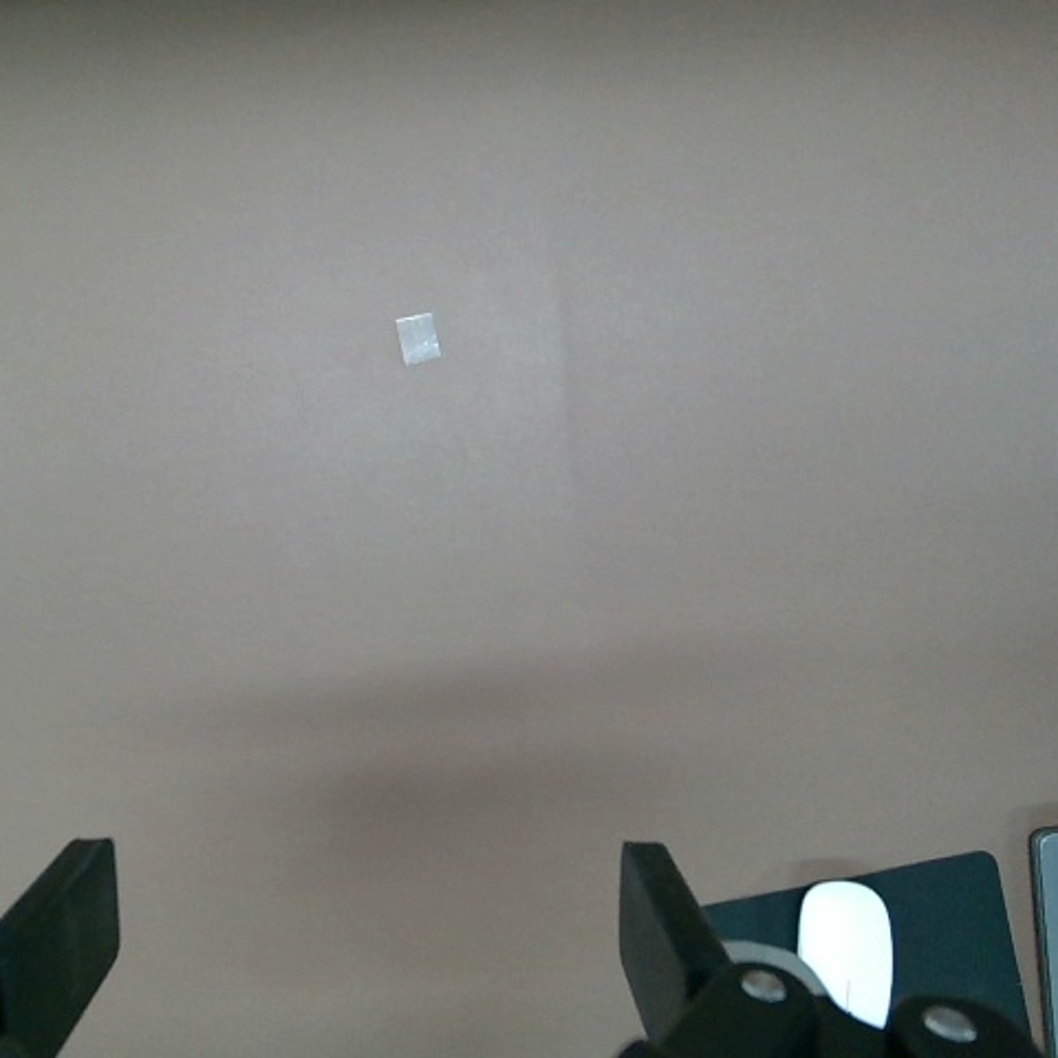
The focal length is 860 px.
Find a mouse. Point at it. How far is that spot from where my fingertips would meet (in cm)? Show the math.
Where the fingertips would meet: pixel (369, 861), depth ~ 16.4 cm
Mouse: pixel (847, 955), depth ~ 55.0 cm
Forward = object depth - fingertip depth = 55.0 - 16.4 = 38.6 cm
Right of the fingertips ~ 28.6 cm
Down from the fingertips ~ 20.9 cm
Distance = sqrt(forward**2 + right**2 + down**2) = sqrt(38.6**2 + 28.6**2 + 20.9**2) = 52.4 cm
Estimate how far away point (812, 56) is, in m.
0.53
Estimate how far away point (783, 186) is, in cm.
53.6
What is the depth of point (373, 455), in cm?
55.7
